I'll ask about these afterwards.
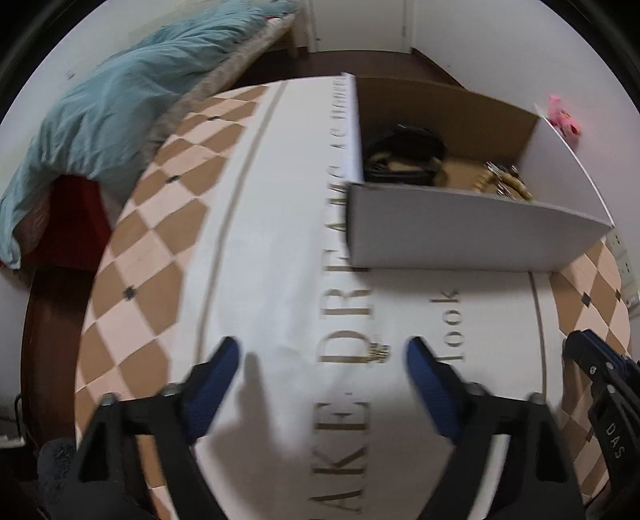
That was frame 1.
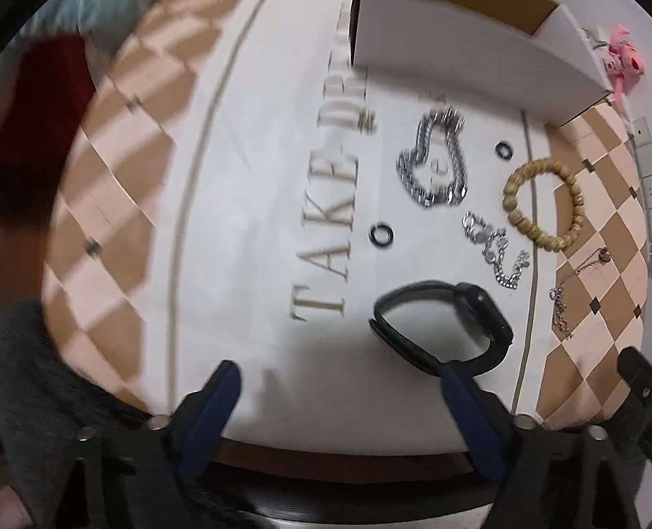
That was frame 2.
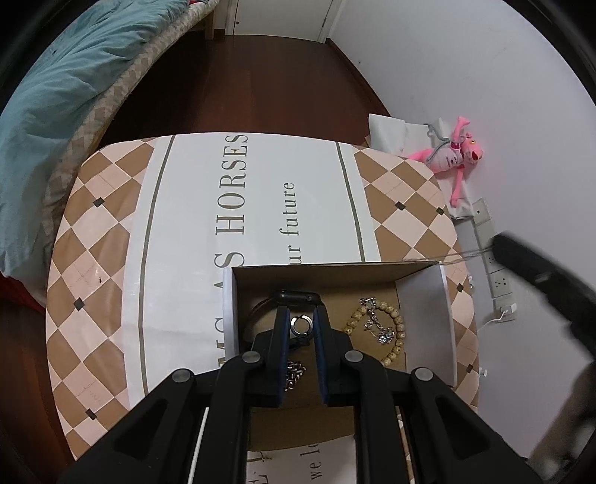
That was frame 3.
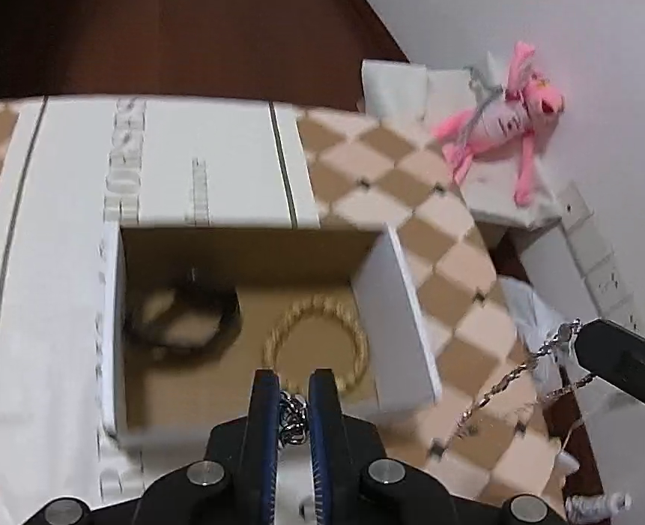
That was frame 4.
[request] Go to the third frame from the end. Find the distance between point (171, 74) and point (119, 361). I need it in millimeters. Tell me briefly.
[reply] That's roughly 200 mm.
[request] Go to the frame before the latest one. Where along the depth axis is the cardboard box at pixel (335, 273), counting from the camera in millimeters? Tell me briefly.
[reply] Its depth is about 170 mm.
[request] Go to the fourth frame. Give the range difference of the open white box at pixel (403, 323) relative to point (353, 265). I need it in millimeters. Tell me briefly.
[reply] Depth difference is -51 mm.
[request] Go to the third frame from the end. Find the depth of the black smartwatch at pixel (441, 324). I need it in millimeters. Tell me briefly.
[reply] Depth: 136 mm.
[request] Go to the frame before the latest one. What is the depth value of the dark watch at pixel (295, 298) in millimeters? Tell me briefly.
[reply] Depth: 173 mm.
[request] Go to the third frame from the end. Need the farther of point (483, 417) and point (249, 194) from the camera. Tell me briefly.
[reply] The more distant is point (249, 194).
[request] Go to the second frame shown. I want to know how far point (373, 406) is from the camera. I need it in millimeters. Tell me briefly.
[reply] It's about 133 mm away.
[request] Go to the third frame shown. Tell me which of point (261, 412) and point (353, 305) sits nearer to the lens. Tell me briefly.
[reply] Point (261, 412).
